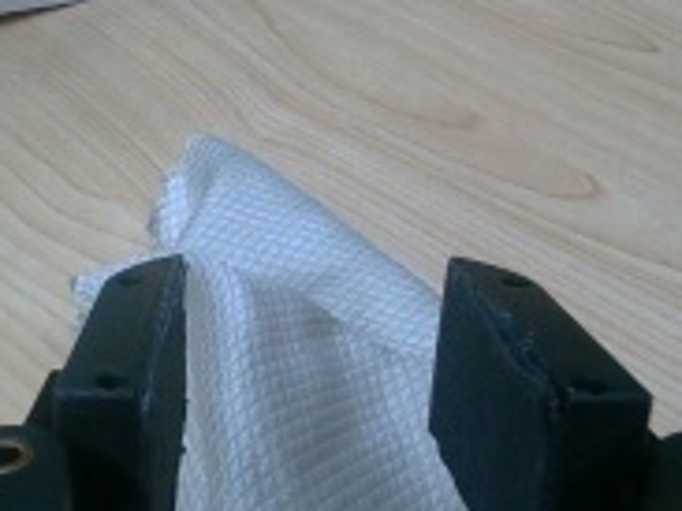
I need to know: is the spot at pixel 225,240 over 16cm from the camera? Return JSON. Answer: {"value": true}
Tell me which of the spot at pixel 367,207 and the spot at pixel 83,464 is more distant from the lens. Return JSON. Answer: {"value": "spot at pixel 367,207"}
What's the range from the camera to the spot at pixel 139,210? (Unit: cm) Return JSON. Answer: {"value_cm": 23.6}
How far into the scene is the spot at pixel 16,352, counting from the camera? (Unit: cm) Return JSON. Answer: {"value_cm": 20.7}
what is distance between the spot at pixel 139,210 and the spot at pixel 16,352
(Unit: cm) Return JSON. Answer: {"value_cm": 5.6}
